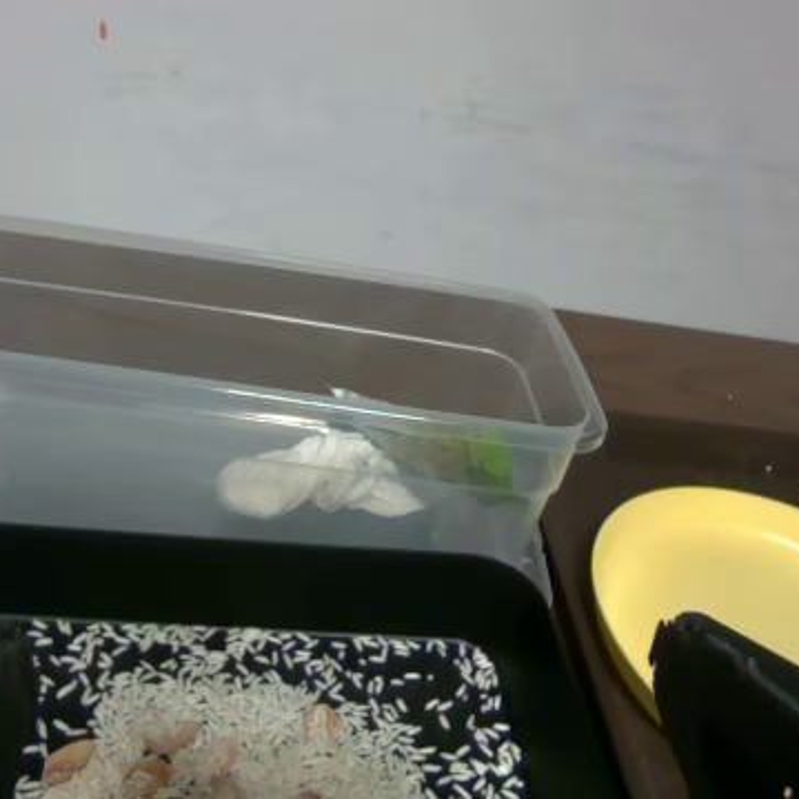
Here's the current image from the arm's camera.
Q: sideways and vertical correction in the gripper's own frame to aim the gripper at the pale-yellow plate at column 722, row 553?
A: 19.2 centimetres right and 15.5 centimetres down
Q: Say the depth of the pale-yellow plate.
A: roughly 36.0 centimetres
